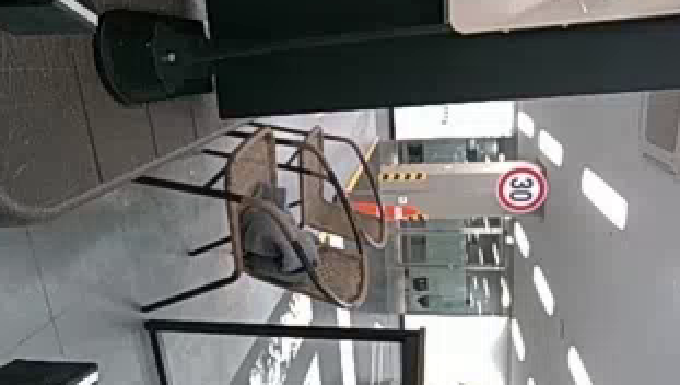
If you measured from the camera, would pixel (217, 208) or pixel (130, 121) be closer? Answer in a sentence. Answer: Measured from the camera, the closer of pixel (217, 208) and pixel (130, 121) is pixel (130, 121).
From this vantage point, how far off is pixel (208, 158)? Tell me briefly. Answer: By my estimate, pixel (208, 158) is 6.7 feet from the camera.
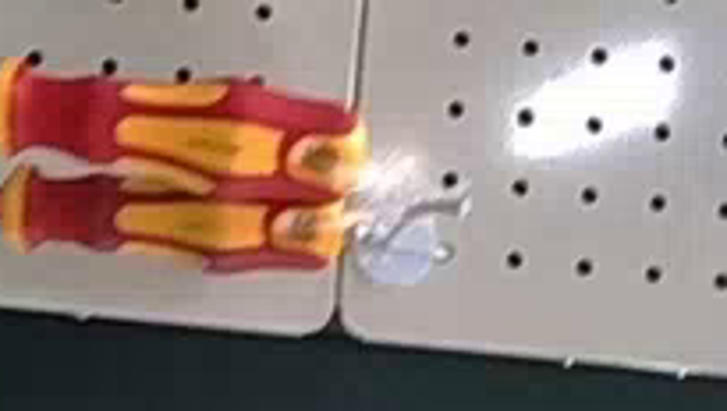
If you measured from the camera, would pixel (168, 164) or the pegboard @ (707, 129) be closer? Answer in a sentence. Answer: Measured from the camera, the closer of pixel (168, 164) and the pegboard @ (707, 129) is pixel (168, 164).
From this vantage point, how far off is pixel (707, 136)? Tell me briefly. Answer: By my estimate, pixel (707, 136) is 1.1 feet from the camera.
